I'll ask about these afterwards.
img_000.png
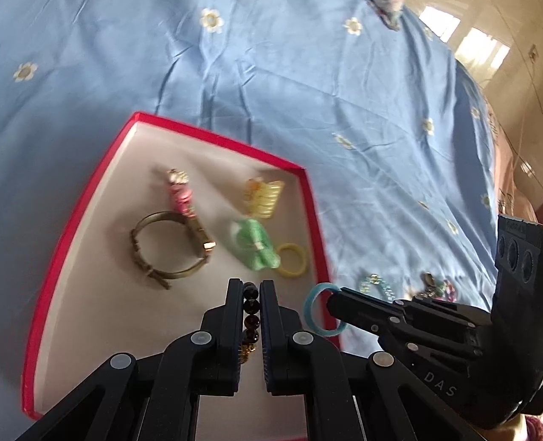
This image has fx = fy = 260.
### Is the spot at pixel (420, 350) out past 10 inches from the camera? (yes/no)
no

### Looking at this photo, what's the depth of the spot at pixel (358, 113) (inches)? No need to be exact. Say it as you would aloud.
twenty inches

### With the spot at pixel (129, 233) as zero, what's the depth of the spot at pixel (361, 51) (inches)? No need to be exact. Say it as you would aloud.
twelve inches

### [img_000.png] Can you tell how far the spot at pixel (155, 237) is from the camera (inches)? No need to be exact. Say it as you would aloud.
eight inches

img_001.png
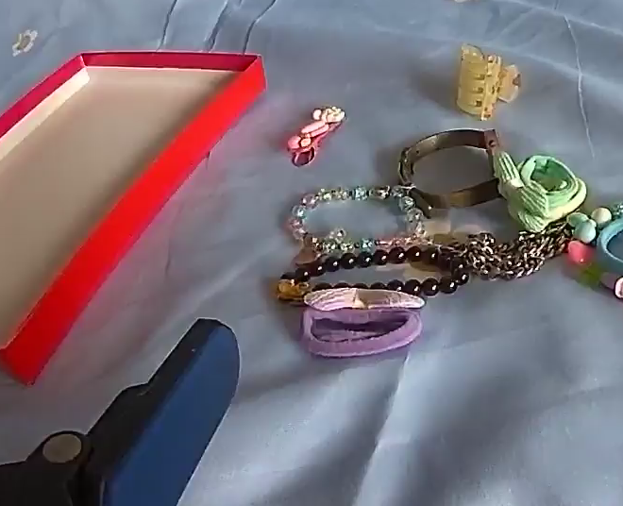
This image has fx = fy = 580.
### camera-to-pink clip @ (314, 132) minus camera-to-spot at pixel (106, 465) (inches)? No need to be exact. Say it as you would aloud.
eleven inches

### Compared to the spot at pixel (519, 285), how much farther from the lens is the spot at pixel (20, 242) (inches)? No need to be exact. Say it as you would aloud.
five inches

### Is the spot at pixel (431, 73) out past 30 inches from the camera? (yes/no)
no

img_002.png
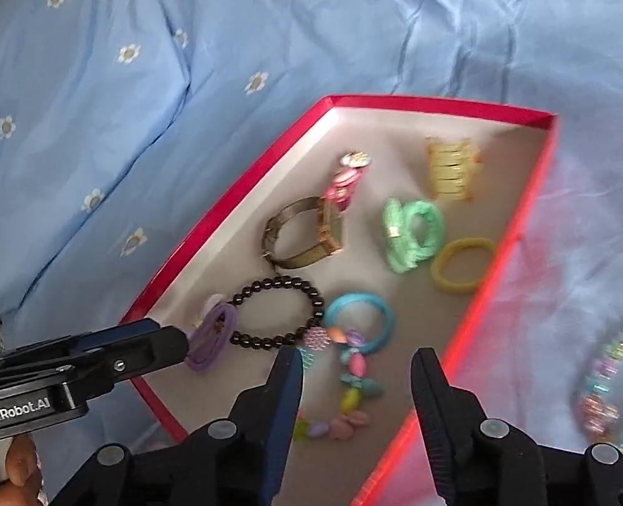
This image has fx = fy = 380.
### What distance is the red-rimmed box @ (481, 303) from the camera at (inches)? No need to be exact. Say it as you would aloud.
six inches

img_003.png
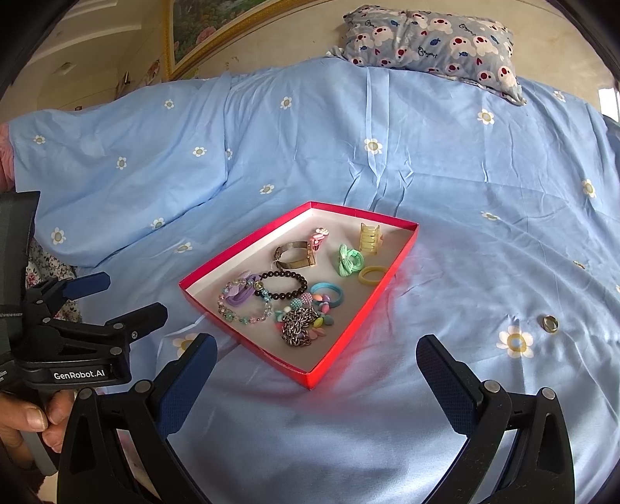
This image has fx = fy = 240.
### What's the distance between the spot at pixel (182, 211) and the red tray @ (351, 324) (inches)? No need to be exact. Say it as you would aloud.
twenty-seven inches

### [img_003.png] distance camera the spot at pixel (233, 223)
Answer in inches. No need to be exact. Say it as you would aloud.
twenty-one inches

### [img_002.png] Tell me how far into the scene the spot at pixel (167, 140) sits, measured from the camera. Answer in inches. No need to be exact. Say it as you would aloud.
twenty-five inches

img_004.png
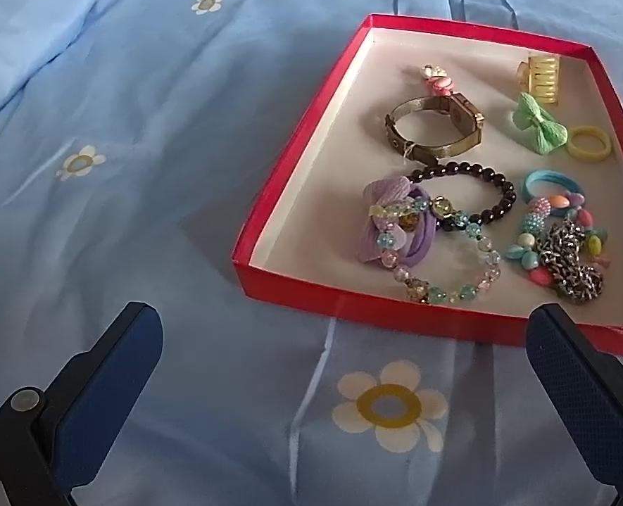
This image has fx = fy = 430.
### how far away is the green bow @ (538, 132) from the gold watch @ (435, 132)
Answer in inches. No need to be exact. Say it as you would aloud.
three inches

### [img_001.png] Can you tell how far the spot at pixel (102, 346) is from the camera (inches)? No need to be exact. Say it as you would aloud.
eleven inches

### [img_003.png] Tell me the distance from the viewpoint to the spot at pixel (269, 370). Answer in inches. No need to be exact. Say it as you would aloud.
seven inches

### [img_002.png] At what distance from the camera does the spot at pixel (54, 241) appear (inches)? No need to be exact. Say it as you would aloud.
twenty-two inches

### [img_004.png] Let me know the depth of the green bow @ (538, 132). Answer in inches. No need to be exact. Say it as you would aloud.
ten inches

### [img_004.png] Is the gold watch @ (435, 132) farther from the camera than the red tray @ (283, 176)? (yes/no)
yes

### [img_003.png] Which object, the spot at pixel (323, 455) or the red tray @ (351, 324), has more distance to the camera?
the red tray @ (351, 324)

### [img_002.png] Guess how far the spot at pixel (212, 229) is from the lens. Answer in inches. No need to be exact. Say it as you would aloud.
twelve inches

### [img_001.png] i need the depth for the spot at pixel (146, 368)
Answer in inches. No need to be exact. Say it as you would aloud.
ten inches

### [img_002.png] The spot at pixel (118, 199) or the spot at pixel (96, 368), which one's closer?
the spot at pixel (96, 368)

